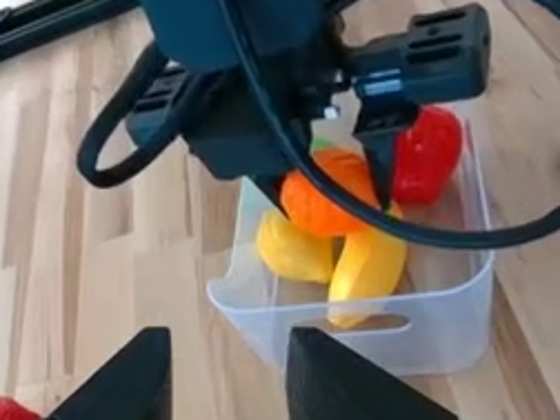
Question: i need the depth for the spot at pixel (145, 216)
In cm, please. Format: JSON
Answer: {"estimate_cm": 53.6}

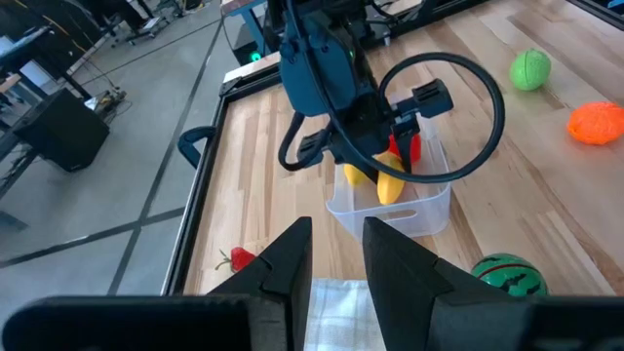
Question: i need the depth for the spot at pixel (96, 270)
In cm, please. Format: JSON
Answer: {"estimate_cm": 213.3}

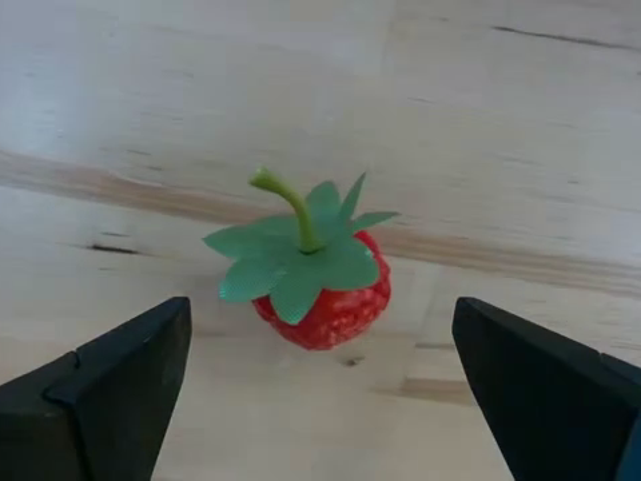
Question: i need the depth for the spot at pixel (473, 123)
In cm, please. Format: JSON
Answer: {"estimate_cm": 11.1}

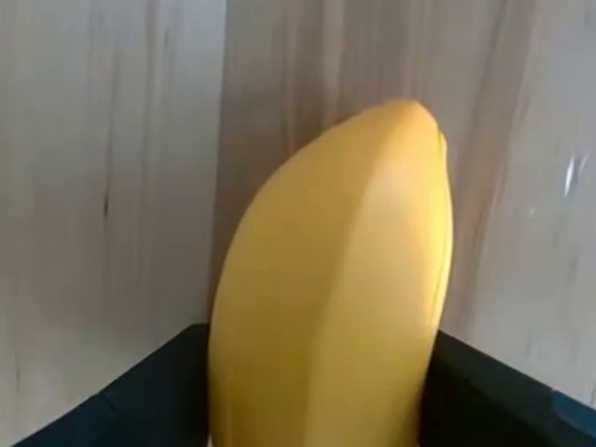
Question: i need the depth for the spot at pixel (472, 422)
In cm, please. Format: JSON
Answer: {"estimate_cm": 7.7}

